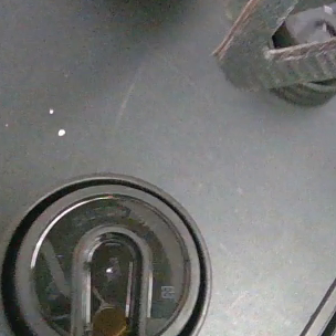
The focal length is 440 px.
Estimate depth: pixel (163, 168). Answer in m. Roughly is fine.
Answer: Around 0.32 metres
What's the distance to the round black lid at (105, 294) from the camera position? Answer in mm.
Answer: Around 166 millimetres
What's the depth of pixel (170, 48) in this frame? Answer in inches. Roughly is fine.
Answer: Around 14 inches
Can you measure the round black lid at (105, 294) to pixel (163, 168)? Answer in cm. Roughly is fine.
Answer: Around 16 centimetres
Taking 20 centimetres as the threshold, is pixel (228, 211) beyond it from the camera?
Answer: Yep
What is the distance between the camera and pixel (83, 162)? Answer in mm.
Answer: Around 308 millimetres
